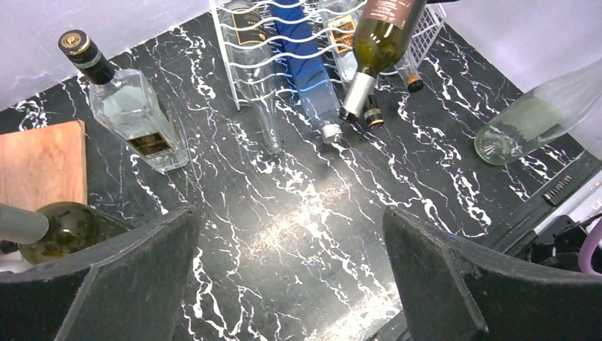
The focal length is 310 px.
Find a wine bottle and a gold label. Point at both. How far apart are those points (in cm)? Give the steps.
Wine bottle: at (390, 18), depth ~ 37.5 cm
Gold label: at (343, 23), depth ~ 57.1 cm
Offset across the image ~ 9.4 cm
Depth offset = 57.1 - 37.5 = 19.6 cm
Total distance = sqrt(offset across the image**2 + depth offset**2) = sqrt(9.4**2 + 19.6**2) = 21.7 cm
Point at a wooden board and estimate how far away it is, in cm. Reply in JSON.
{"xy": [42, 153], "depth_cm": 53.2}
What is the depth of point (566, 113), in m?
0.436
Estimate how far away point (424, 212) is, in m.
0.536
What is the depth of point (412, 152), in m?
0.574
